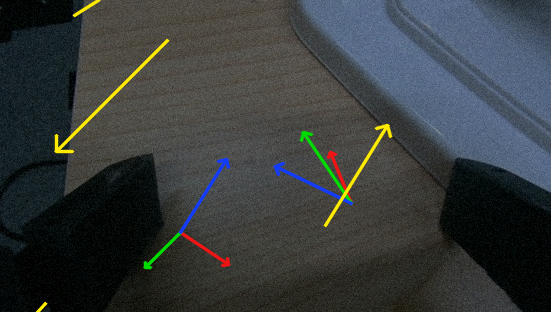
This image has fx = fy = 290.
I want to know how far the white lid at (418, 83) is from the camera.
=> 4.4 inches
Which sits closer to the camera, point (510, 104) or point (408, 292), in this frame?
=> Point (408, 292)
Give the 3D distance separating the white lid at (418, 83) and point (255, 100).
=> 2.5 inches
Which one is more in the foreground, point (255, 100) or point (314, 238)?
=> Point (314, 238)
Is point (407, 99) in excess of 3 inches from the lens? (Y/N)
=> Y
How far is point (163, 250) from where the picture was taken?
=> 3.8 inches
